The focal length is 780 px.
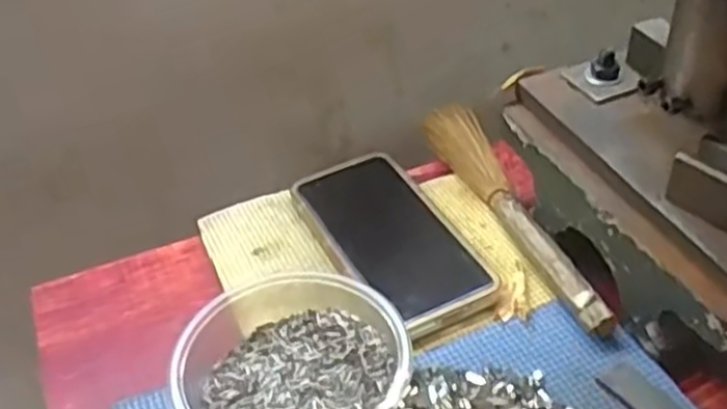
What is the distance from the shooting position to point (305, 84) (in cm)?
70.5

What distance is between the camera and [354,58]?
0.692 meters

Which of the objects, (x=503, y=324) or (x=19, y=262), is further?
(x=19, y=262)

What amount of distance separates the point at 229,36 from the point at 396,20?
0.486 feet

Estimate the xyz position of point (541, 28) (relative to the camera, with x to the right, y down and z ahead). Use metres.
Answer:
(0.157, -0.155, 0.684)

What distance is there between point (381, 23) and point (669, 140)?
30.9cm

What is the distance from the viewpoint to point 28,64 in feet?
2.134

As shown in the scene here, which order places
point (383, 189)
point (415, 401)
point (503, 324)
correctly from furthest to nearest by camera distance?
point (383, 189) → point (503, 324) → point (415, 401)

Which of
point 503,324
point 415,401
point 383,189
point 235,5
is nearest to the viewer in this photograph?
point 415,401

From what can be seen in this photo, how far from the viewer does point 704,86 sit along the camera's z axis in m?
0.380

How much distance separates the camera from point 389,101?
70.2 cm

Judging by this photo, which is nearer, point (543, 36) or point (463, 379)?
point (463, 379)

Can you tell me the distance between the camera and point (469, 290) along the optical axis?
459 mm

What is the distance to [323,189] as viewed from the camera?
0.535 metres

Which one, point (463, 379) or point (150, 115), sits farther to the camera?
point (150, 115)

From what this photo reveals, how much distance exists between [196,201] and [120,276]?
0.232m

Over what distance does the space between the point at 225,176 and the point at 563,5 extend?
341 millimetres

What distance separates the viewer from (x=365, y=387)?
379 mm

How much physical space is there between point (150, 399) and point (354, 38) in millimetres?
382

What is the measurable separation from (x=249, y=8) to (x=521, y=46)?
0.794ft

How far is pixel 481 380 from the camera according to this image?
40.7 centimetres

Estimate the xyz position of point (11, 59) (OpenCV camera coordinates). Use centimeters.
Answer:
(-29.1, -12.0, 64.3)

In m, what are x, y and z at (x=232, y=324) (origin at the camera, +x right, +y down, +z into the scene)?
(-0.078, 0.071, 0.462)
